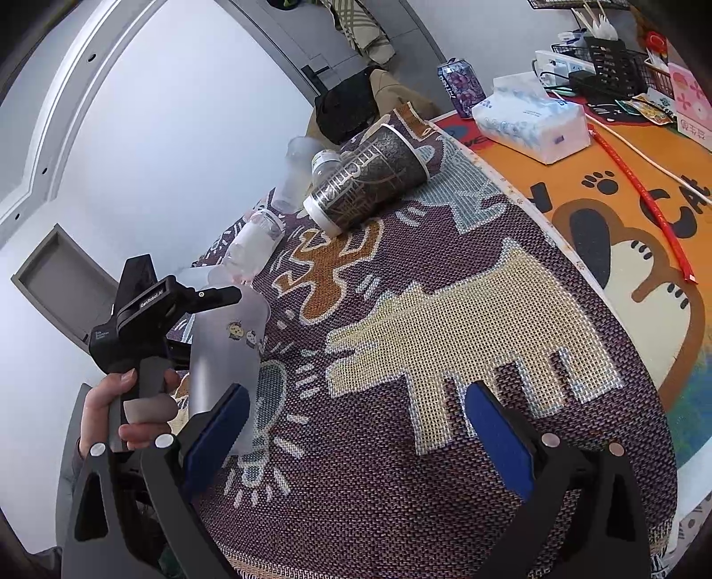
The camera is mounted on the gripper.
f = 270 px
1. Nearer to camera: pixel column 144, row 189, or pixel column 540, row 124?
pixel column 540, row 124
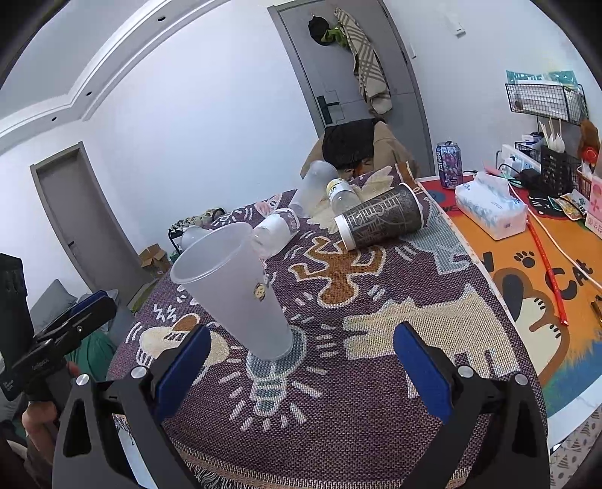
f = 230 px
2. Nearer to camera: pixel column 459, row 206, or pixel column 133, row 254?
pixel column 459, row 206
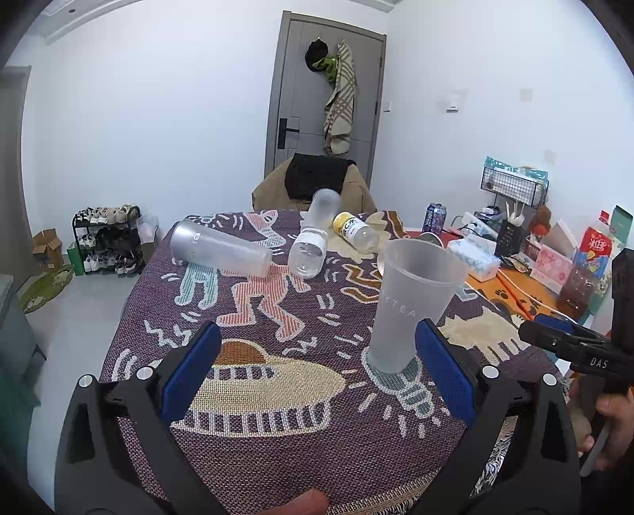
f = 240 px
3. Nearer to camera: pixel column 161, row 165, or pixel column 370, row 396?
pixel column 370, row 396
